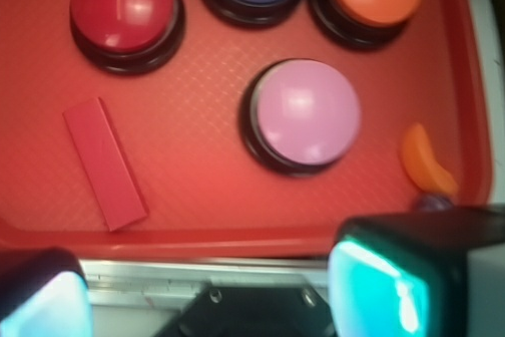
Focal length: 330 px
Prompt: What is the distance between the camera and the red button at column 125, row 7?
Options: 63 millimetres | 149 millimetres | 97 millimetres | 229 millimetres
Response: 229 millimetres

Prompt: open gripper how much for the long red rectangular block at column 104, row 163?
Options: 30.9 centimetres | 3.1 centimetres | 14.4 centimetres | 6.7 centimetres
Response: 3.1 centimetres

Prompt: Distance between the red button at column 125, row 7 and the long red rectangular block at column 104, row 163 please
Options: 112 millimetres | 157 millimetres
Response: 112 millimetres

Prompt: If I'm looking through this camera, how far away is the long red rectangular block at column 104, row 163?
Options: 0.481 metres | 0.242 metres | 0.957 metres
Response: 0.242 metres

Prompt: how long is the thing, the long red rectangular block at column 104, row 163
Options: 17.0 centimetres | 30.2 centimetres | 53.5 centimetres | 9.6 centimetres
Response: 9.6 centimetres

